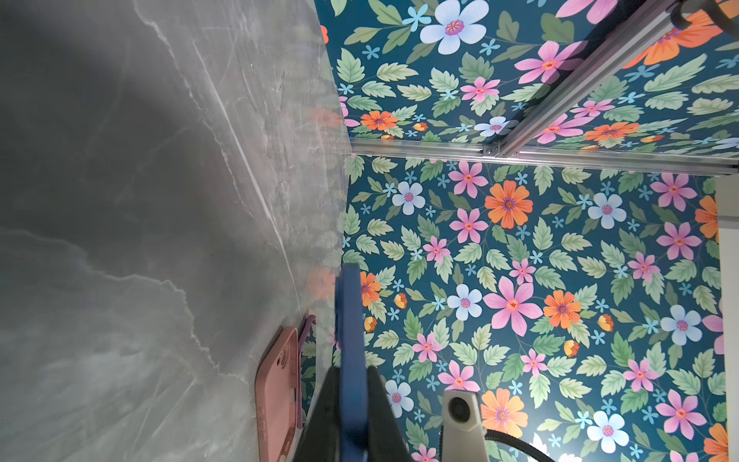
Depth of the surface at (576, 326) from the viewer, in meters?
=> It's 0.645 meters away.
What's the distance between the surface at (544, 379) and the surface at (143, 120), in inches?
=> It's about 34.2 inches.
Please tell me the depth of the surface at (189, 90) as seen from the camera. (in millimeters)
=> Somewhere near 124 millimeters.
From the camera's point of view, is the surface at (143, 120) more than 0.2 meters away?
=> No.
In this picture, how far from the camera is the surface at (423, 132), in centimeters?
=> Looks like 64.4 centimeters.
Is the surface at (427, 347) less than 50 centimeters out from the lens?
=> No.
